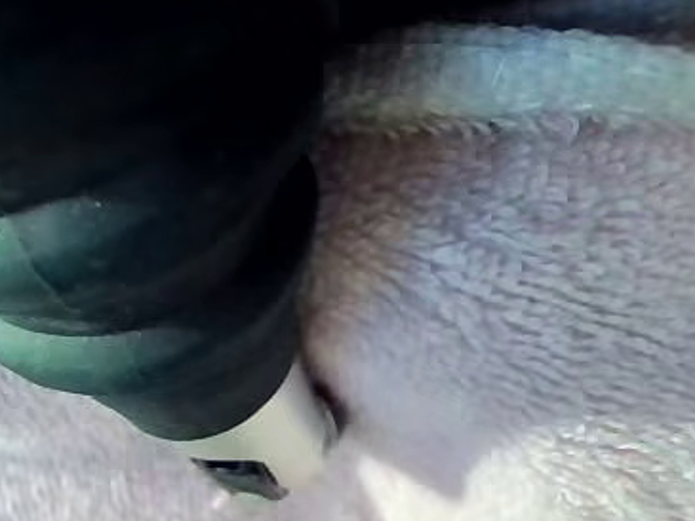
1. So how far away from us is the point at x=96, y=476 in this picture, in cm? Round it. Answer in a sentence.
The point at x=96, y=476 is at a depth of 10 cm.
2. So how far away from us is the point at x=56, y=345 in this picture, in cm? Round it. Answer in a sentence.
The point at x=56, y=345 is at a depth of 6 cm.
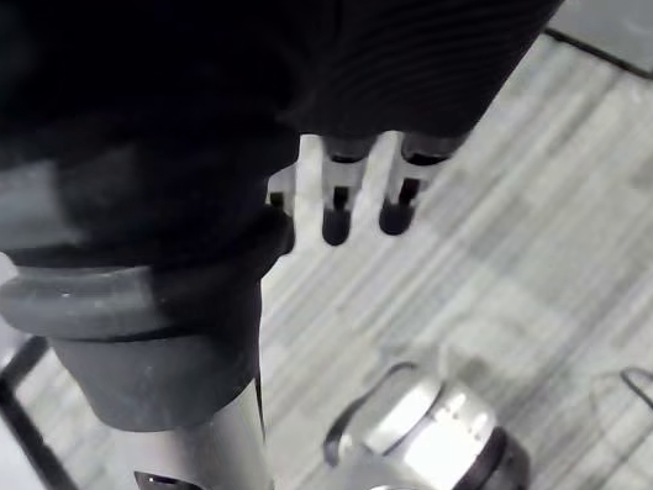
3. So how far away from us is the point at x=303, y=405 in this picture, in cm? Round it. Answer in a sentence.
The point at x=303, y=405 is at a depth of 61 cm.
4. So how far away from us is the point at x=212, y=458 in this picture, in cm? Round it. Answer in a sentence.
The point at x=212, y=458 is at a depth of 8 cm.
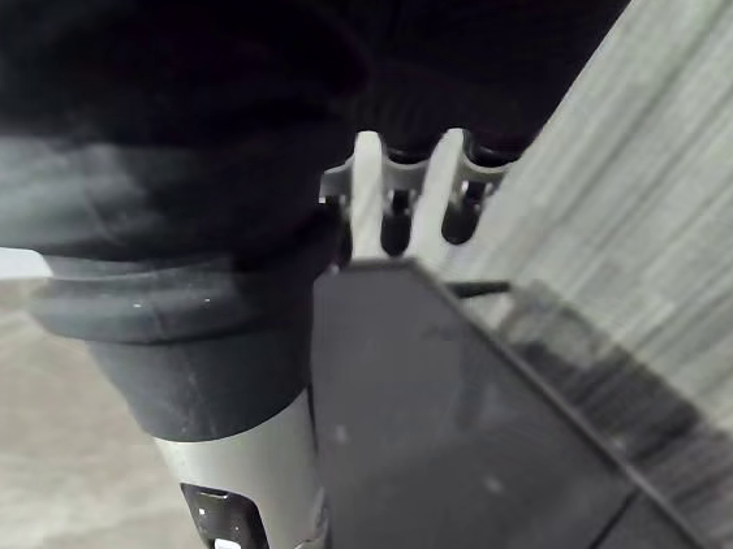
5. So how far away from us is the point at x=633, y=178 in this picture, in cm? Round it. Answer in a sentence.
The point at x=633, y=178 is at a depth of 59 cm.
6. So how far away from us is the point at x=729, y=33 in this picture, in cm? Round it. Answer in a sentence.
The point at x=729, y=33 is at a depth of 49 cm.
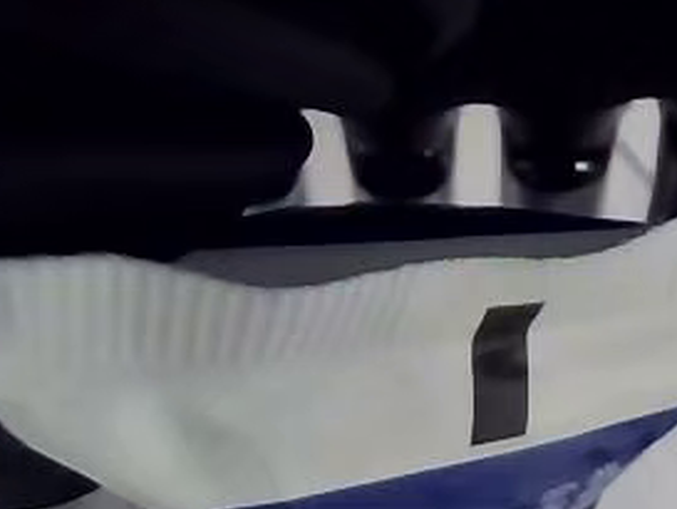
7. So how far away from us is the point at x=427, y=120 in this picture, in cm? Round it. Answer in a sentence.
The point at x=427, y=120 is at a depth of 12 cm.
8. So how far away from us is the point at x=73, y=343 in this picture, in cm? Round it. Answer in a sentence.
The point at x=73, y=343 is at a depth of 6 cm.
